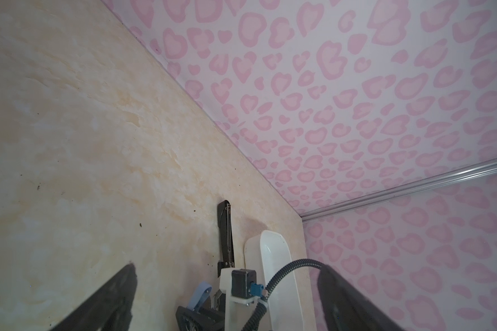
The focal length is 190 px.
the blue stapler at (x=201, y=294) vert. offset from the tool axis, wrist cam:
down by 9.6 in
left/right shift for the blue stapler at (x=201, y=294):
left by 1.5 in
remaining gripper advance to the long black stapler at (x=225, y=230):
11.3 in
left/right shift for the long black stapler at (x=225, y=230):
right by 0.2 in
fingers to the blue stapler at (x=201, y=294) forward along the approach axis:
5.5 in
